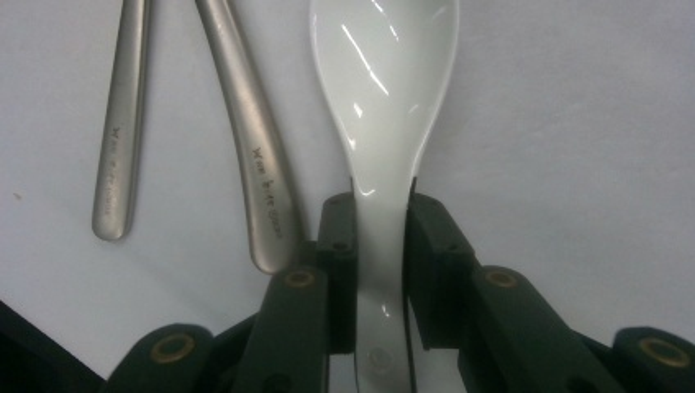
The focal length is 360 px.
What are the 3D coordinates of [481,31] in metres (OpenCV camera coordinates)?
(0.041, -0.051, 0.109)

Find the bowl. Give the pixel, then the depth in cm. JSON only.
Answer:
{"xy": [386, 74], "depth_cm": 8.4}

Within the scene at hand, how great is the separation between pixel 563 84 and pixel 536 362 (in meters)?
0.092

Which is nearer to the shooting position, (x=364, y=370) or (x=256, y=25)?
(x=364, y=370)

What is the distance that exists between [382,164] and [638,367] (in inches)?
2.18

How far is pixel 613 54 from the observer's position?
106 mm

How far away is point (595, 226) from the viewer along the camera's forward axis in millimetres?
108

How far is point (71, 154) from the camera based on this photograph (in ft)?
0.407

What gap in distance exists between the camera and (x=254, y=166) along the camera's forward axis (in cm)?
11.3

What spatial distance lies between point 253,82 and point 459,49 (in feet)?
0.214

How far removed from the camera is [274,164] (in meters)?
0.112

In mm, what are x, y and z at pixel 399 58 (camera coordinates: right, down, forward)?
(12, -32, 83)

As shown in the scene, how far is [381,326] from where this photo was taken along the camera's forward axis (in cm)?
8.8

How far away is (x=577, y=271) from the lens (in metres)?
0.109

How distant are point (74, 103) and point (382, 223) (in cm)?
11.7

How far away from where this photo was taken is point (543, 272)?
110 millimetres
